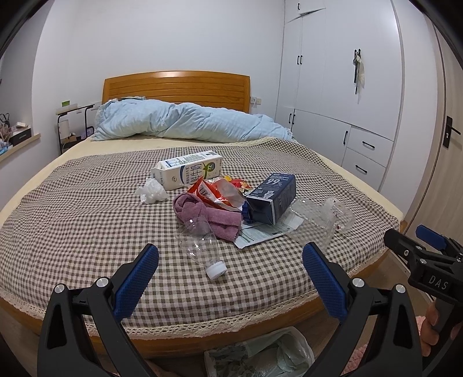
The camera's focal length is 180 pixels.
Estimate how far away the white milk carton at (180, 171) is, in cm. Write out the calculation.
True size ≈ 22.1 cm
Endpoints: (154, 178), (222, 162)
Size in the image = √((222 − 154)² + (178 − 162)²) = 70 px
Depth = focal length × true size / size in the image = 180 × 22.1 / 70 = 56.8 cm
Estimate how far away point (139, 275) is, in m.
0.081
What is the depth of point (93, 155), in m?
0.776
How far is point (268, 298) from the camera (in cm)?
25.1
